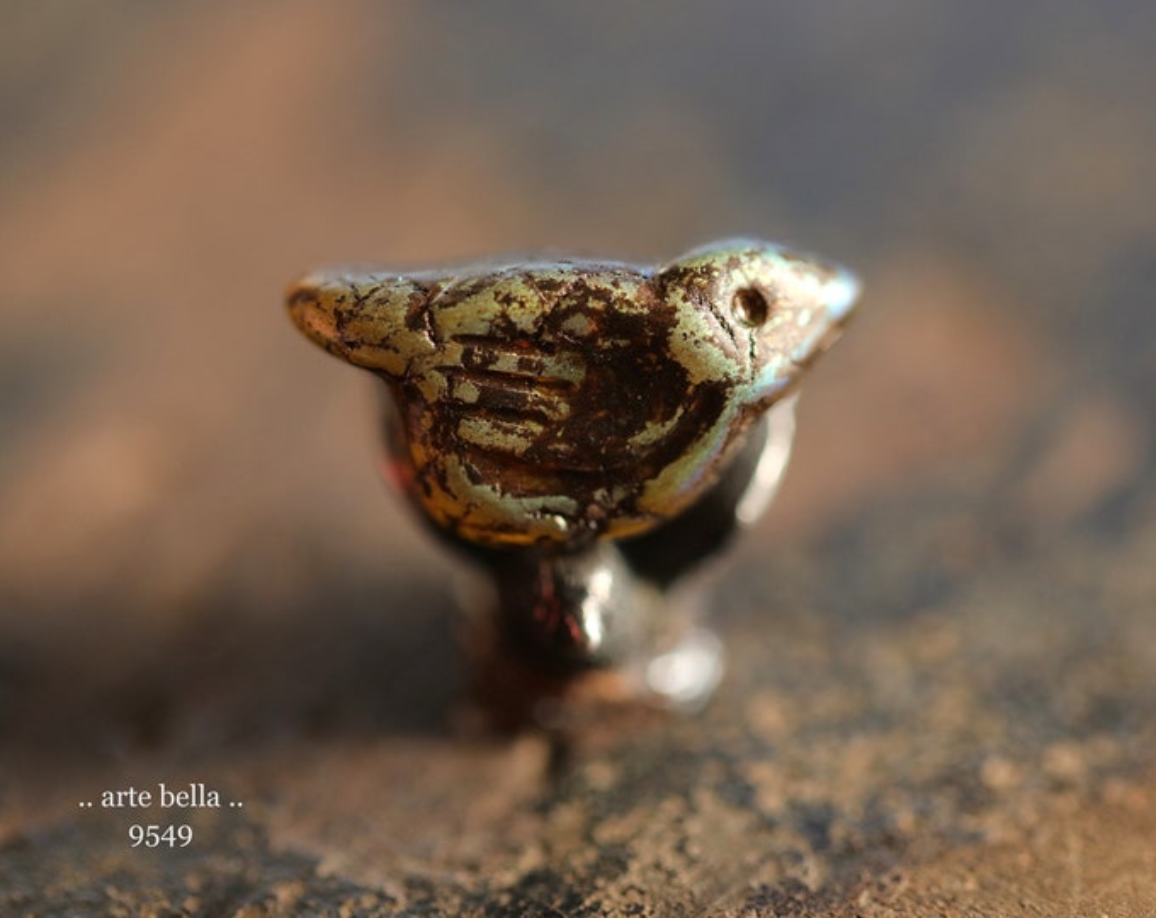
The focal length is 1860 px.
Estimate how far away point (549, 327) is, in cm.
4.8
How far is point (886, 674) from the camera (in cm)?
6.2
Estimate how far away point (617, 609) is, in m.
0.055
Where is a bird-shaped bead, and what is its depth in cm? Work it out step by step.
Position in the image: (578, 378)
Opposite edges: (318, 342), (833, 337)
Span in pixels = √((833 - 318)² + (342 - 337)²) = 515 px
Physical span ≈ 1.4 cm
Depth = focal length · physical span / span in pixels = 1860 · 1.4 / 515 = 5.1 cm
